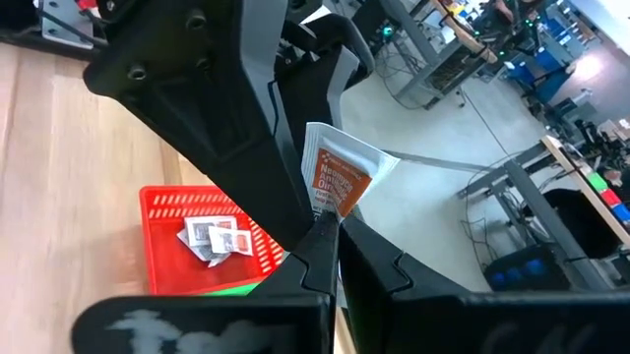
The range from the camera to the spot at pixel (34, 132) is 33.5 cm.
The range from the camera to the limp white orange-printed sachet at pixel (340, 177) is 10.5 cm.
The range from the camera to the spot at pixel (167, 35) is 8.2 cm.
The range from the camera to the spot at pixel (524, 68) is 519.3 cm.
